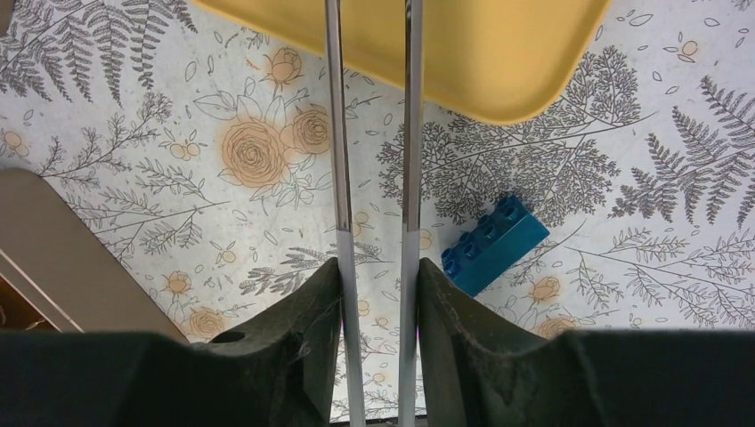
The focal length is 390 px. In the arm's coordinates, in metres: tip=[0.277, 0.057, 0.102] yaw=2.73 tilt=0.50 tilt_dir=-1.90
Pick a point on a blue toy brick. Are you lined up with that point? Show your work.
Blue toy brick: at (509, 231)
Where the gripper would land: (388, 188)
Gap right in the image ≈ 0.069 m
Gap up in the image ≈ -0.016 m
Image right, in the arm's axes = (cos(yaw), sin(yaw)) = (cos(2.73), sin(2.73)) = (-0.916, 0.400)
Image up, in the arm's axes = (-sin(yaw), cos(yaw)) = (-0.400, -0.916)
Move = gap right × image right + gap up × image up = 0.069 × (-0.916, 0.400) + (-0.016) × (-0.400, -0.916) = (-0.057, 0.042) m
New position = tip + move = (0.277, 0.057) + (-0.057, 0.042) = (0.220, 0.099) m
Distance to move = √((-0.057)² + 0.042²) = 0.071 m
Lined up (within 0.02 m)? 0.071 ≥ 0.02, so no
